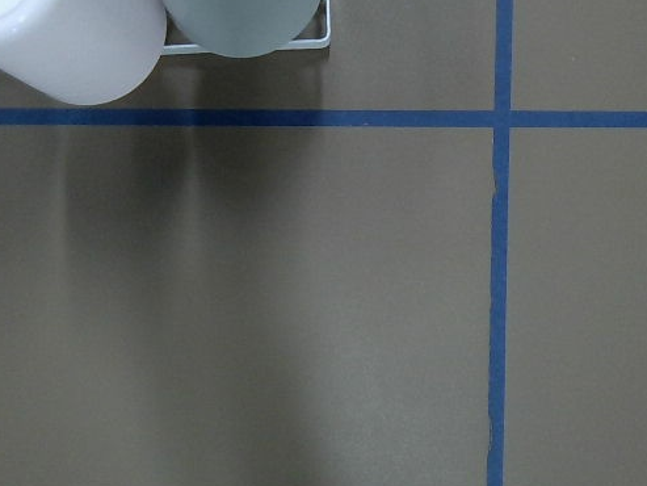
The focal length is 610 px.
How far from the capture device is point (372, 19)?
353 mm

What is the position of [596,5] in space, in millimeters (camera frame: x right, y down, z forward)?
(162, -141, 350)

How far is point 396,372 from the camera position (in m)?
0.371

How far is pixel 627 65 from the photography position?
1.155ft

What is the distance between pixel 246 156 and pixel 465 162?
0.430 feet

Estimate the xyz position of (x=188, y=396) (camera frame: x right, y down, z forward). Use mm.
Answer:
(-82, 93, 375)

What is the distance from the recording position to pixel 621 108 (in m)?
0.354

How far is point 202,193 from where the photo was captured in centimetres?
36.4

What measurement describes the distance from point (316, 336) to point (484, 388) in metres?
0.107

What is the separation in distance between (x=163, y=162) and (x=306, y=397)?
0.166 m

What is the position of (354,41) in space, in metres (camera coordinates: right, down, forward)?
(0.019, -0.119, 0.355)

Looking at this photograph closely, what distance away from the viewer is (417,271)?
0.366 metres

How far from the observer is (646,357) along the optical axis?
1.204 ft

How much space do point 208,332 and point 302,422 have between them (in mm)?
79

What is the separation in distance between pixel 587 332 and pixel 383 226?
14.0cm

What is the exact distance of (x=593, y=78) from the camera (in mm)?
353

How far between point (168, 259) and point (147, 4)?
15.9cm

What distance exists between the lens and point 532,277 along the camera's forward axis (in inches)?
14.34
